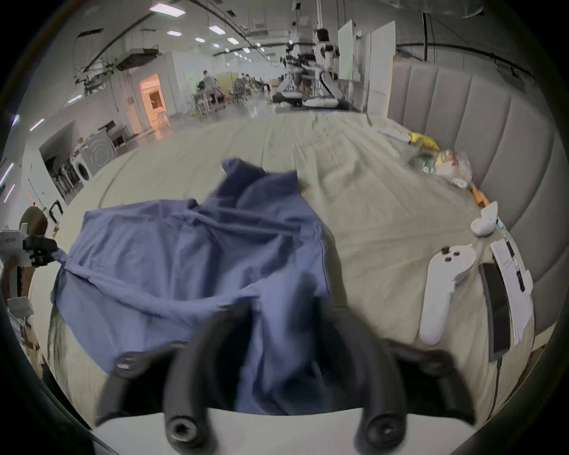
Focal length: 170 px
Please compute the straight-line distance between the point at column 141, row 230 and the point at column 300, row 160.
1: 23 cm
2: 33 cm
2

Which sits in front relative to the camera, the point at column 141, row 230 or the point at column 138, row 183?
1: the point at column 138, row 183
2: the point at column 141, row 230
2

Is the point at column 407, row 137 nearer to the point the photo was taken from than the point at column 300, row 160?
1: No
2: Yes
1

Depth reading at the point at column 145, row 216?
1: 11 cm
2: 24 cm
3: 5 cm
2

